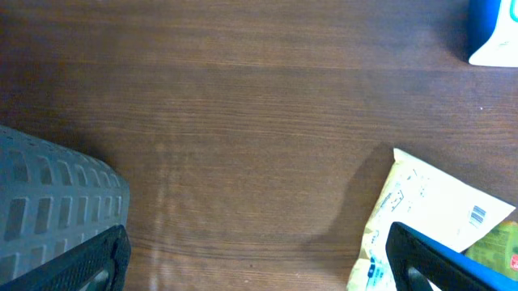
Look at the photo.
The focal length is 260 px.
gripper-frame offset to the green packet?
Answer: In the end effector's own frame, reaching the green packet takes a move of 25.9 centimetres to the right, 15.8 centimetres down and 13.7 centimetres forward.
